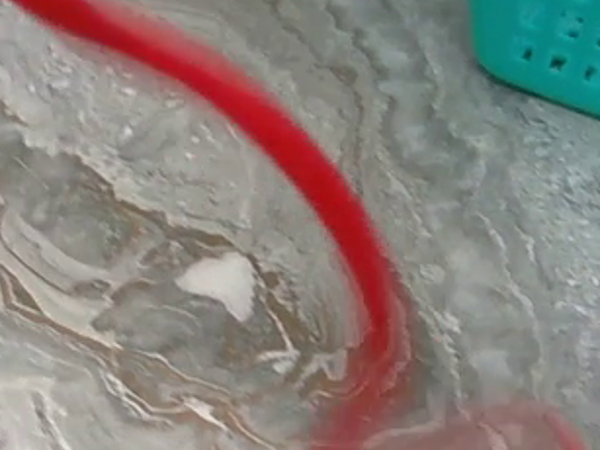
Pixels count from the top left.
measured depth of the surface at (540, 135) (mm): 234
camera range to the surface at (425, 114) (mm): 240
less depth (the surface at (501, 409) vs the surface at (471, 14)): surface at (501, 409)
